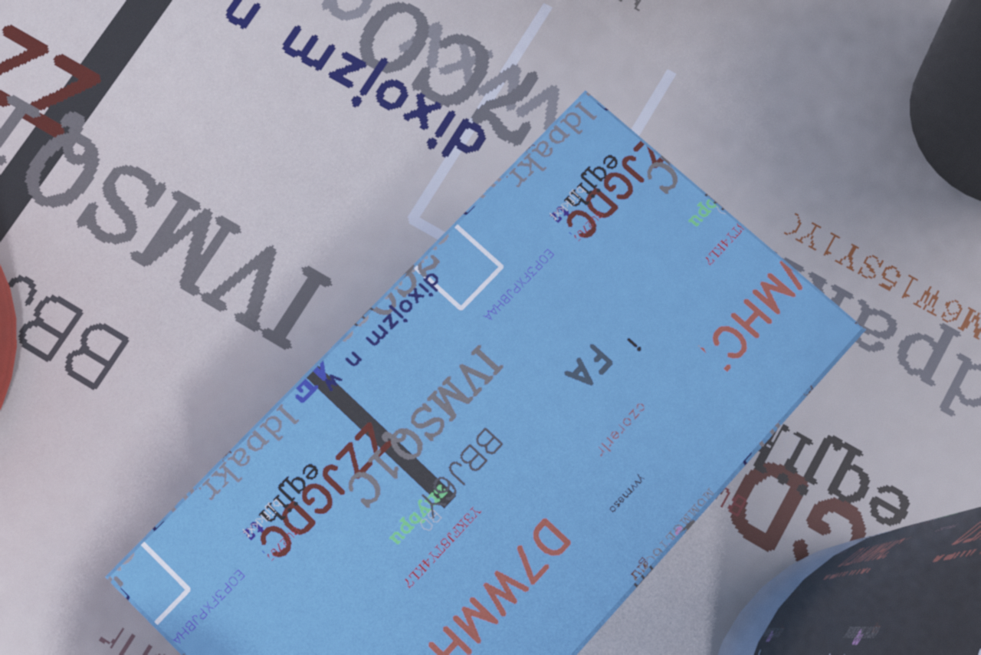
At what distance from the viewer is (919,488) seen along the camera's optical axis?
0.292 metres

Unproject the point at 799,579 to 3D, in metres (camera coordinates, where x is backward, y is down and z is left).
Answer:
(-0.252, 0.050, -0.062)

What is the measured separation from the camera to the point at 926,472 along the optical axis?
0.959 ft

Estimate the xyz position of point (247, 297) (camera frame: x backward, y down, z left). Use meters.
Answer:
(-0.303, -0.007, 0.058)

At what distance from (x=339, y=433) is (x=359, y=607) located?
1.16 inches

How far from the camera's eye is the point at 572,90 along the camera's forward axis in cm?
31.5

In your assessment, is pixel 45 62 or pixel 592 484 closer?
pixel 592 484

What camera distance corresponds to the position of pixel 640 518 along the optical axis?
215 mm

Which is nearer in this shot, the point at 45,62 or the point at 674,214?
the point at 674,214

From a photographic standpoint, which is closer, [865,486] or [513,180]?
[513,180]

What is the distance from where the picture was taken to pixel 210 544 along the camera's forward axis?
0.214 meters

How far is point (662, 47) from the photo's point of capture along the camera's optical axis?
31.8 centimetres

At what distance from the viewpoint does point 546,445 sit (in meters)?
0.218

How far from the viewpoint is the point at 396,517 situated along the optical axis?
0.215 m

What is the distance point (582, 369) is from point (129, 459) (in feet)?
0.413

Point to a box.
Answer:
(502,424)

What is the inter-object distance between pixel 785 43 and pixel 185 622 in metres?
0.204
